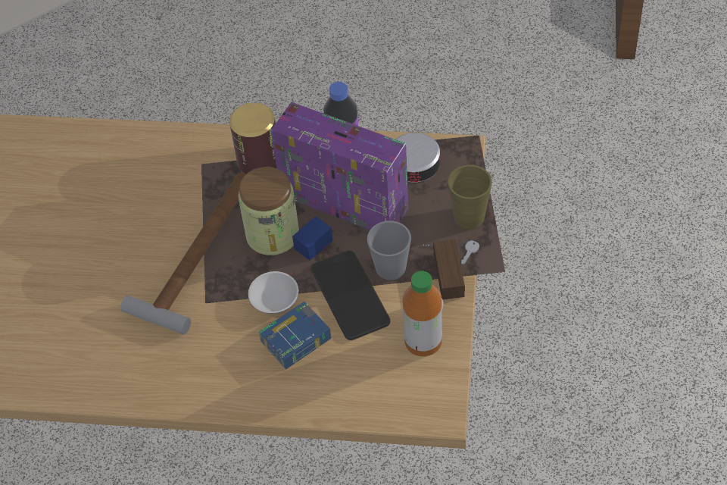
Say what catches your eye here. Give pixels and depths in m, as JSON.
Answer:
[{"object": "block", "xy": [448, 269], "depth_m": 2.135}, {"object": "phone", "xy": [350, 295], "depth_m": 2.144}]

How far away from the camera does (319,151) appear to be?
6.980 ft

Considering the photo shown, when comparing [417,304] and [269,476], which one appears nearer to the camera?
[417,304]

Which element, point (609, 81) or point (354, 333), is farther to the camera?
point (609, 81)

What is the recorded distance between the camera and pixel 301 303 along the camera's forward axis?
2.114 metres

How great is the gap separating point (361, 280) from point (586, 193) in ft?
4.187

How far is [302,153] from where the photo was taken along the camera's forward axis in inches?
84.76

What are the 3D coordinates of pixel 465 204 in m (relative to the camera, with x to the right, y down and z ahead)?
(0.159, -0.059, 2.155)

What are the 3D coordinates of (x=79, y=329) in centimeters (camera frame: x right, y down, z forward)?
(-44.2, 13.5, 214.2)

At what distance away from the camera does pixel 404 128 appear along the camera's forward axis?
345.5cm

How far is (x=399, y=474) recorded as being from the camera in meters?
2.886

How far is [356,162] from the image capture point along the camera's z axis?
210.1 centimetres

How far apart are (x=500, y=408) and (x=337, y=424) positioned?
100.9cm

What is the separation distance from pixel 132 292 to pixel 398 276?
0.422 metres

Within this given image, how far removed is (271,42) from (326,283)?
63.90 inches

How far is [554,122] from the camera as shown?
3442 mm

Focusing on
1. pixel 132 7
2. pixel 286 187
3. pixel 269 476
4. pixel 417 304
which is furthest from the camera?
pixel 132 7

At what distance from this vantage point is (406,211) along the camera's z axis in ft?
7.359
